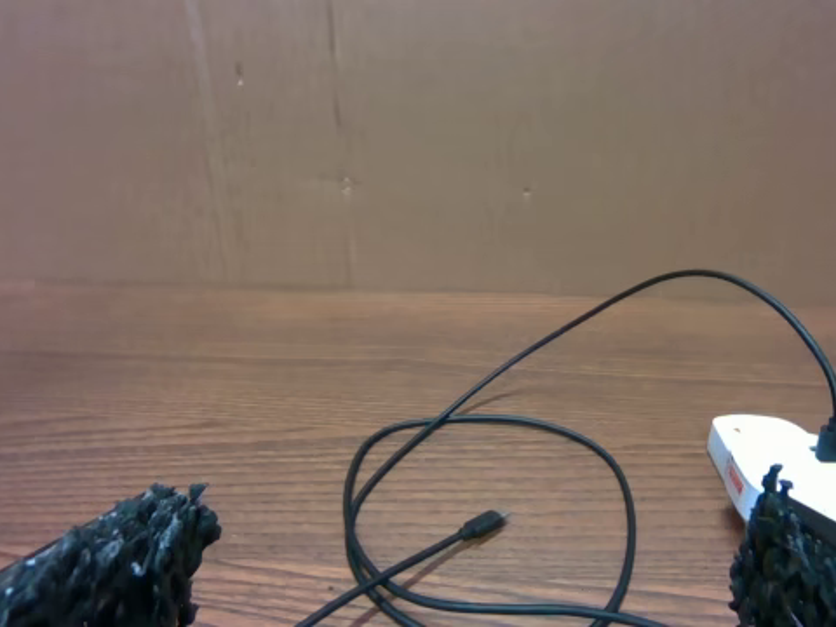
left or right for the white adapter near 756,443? Right
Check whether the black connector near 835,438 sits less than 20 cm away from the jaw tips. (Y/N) N
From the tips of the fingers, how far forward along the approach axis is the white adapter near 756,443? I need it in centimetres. About 20.7 cm
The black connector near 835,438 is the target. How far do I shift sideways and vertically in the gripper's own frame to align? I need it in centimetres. Right by 18.4 cm and down by 10.8 cm
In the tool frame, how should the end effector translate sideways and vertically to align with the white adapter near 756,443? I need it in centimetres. Right by 16.9 cm and down by 14.3 cm
